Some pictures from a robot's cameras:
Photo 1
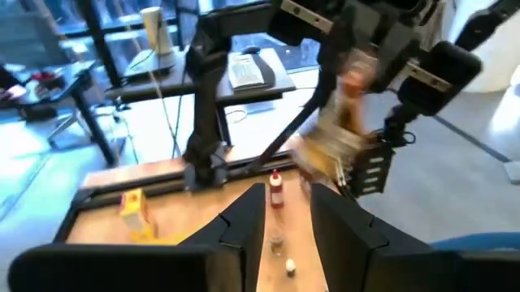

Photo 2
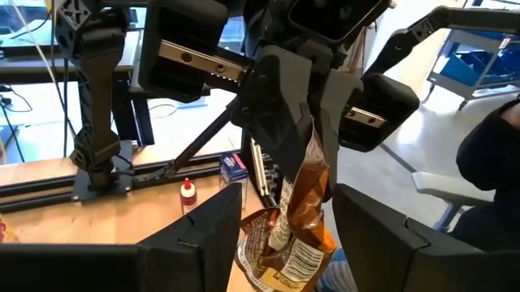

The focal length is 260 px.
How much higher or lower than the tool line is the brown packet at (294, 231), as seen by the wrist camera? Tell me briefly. Moving 2.0 centimeters down aligns it.
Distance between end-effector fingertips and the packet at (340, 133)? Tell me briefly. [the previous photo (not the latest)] It's 10.7 centimeters.
